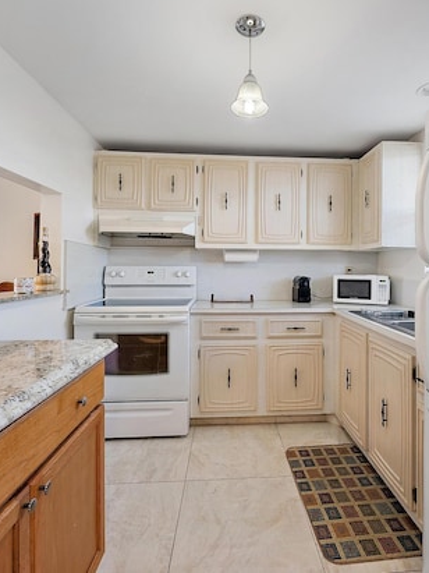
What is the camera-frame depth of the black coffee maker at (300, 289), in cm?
301.4
